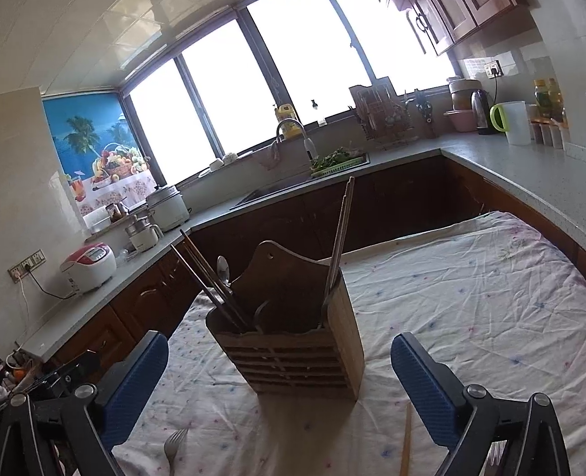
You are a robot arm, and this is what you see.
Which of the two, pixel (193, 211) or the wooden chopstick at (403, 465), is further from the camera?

pixel (193, 211)

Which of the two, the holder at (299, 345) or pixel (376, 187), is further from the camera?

pixel (376, 187)

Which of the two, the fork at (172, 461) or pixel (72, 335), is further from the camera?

pixel (72, 335)

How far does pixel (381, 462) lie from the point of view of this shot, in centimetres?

18.2

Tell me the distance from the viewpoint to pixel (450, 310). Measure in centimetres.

32.9

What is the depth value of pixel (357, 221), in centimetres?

131.4

